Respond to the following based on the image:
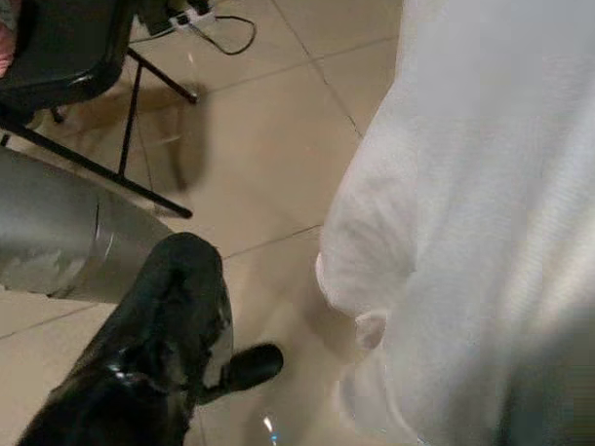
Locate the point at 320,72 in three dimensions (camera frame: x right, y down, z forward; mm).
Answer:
(65, -426, 1101)

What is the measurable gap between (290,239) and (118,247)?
54.1 centimetres

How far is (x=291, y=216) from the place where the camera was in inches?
33.98

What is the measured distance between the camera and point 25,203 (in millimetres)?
264

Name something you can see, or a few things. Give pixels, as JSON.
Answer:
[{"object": "tiled floor", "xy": [264, 138]}]

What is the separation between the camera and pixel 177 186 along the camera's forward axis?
0.945 meters

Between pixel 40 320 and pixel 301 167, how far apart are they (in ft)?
2.179

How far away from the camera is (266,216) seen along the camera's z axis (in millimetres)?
867

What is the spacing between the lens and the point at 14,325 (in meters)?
0.830

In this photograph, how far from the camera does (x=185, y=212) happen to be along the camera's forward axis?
0.893 meters

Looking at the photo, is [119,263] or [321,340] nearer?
[119,263]

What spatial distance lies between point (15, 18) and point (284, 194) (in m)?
0.606

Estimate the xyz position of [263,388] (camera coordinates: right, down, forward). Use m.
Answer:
(-0.061, 0.302, 0.714)

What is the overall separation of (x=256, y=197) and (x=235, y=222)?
0.249 feet

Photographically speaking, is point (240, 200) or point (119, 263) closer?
point (119, 263)

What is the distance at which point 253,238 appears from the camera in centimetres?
84.7

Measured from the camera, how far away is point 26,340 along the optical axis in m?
0.813
